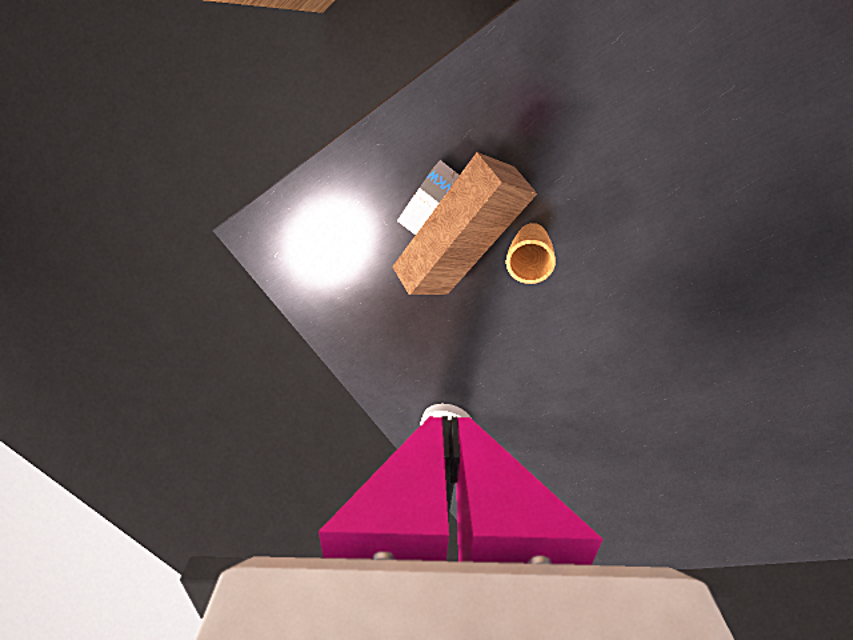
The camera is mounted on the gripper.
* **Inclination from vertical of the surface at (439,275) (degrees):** 39
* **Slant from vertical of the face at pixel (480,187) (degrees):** 51
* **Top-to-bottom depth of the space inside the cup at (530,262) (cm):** 6.5
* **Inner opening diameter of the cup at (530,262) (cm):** 4.4
